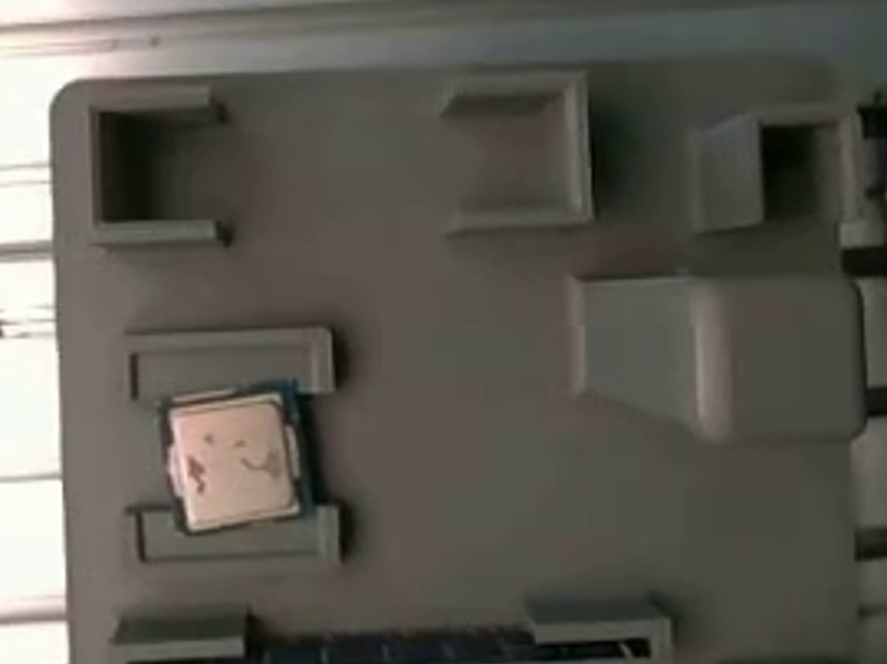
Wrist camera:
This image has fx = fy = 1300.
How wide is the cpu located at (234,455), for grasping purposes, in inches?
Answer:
Roughly 1.4 in
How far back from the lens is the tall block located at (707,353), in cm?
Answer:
Roughly 22.4 cm
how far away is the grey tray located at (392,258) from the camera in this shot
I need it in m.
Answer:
Roughly 0.360 m
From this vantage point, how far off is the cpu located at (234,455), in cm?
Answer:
Roughly 34.5 cm
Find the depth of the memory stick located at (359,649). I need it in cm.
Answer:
Roughly 34.8 cm
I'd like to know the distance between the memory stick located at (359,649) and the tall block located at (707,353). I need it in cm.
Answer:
Roughly 16.4 cm
